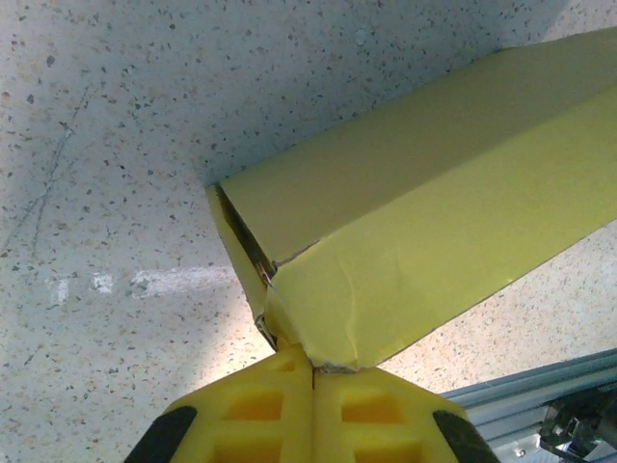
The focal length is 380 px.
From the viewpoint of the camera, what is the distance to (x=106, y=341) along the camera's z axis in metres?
0.215

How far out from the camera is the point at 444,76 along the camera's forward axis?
226 millimetres

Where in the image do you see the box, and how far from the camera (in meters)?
(435, 222), 0.090 meters

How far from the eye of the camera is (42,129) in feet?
0.553

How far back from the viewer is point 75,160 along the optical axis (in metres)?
0.177

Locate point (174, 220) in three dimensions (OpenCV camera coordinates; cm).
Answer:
(-7.3, -0.6, 20.4)

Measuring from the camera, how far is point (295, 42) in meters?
0.194

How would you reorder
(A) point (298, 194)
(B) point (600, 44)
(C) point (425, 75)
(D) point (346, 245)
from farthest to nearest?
(C) point (425, 75) → (B) point (600, 44) → (A) point (298, 194) → (D) point (346, 245)

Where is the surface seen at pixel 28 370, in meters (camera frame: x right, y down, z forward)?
(-0.154, 0.077, 0.205)

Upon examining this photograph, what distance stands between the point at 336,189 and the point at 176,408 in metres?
0.073

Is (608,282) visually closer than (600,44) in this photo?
No

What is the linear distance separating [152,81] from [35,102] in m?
0.051

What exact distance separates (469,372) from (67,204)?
1.151 ft

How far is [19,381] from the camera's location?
0.205m

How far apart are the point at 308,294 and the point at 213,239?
14.5cm

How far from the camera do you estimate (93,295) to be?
0.202m

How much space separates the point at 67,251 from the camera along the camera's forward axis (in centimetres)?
19.0

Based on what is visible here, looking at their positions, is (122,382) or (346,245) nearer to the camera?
(346,245)
